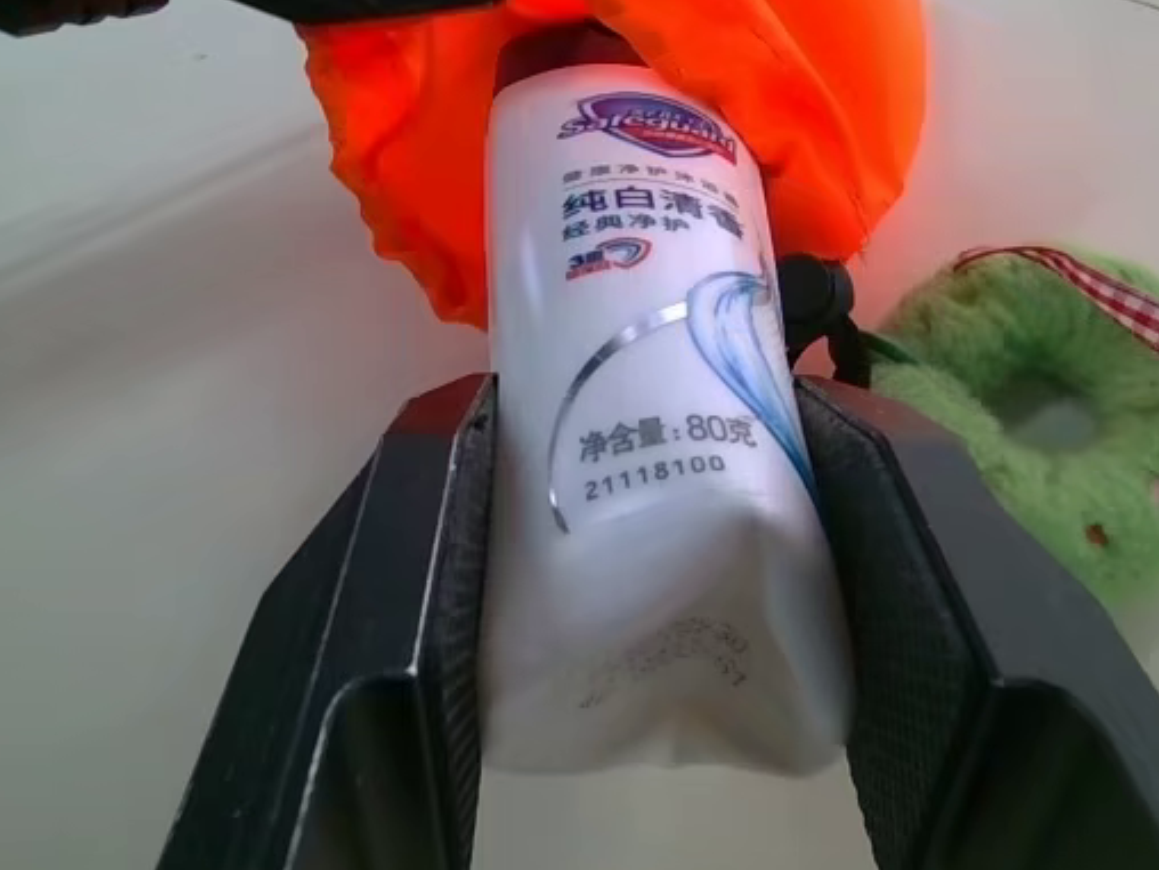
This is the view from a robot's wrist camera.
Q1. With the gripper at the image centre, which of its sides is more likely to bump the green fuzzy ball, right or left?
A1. Right.

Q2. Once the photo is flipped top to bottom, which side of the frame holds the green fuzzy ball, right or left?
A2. Right.

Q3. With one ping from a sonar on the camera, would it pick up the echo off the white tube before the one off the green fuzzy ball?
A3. Yes.

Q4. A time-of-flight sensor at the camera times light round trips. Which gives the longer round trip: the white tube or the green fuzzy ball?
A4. The green fuzzy ball.

